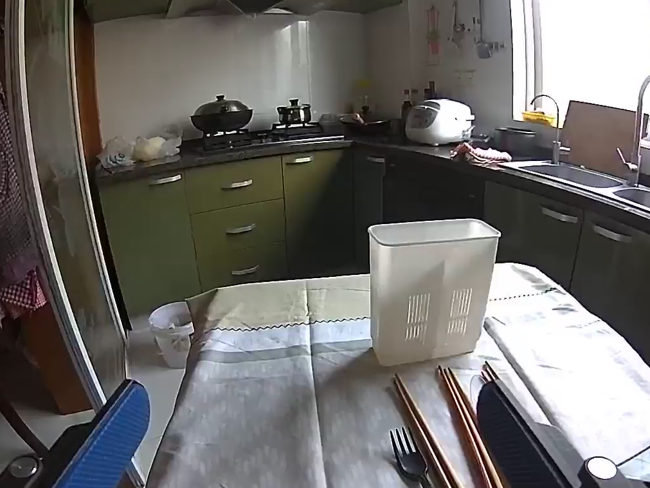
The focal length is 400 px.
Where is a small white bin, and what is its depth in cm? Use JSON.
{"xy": [431, 269], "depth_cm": 40.9}
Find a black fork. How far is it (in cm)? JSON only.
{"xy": [413, 467], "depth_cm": 32.1}
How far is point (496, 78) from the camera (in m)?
1.637
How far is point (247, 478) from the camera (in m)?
0.325
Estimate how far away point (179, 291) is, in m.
1.910
